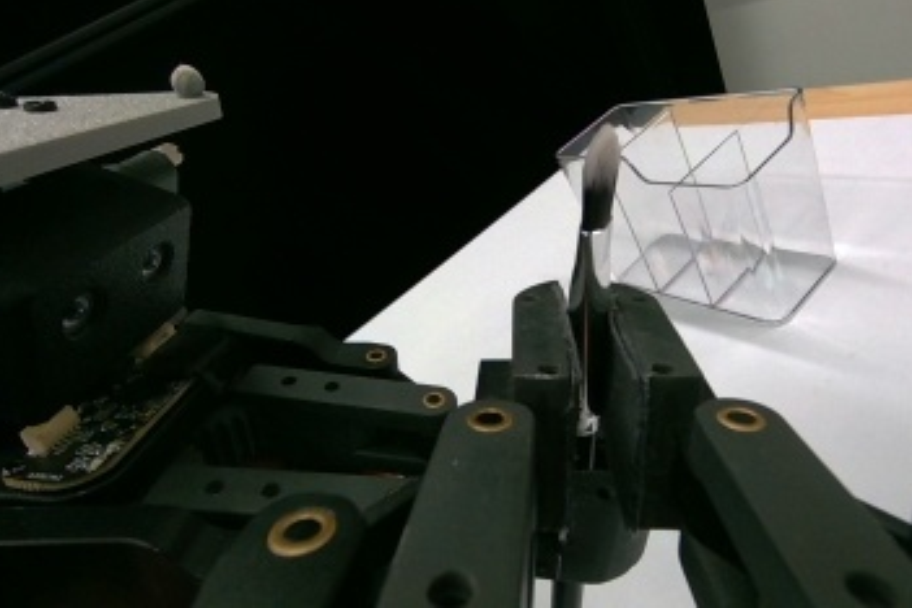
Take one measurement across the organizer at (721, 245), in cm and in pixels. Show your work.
Physical span ≈ 11.5 cm
Edges: (686, 100), (705, 305)
Span in the image = √((705 - 686)² + (305 - 100)²) = 206 px
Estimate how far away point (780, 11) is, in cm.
140.8
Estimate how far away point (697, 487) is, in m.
0.074
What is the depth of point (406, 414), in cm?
12.4
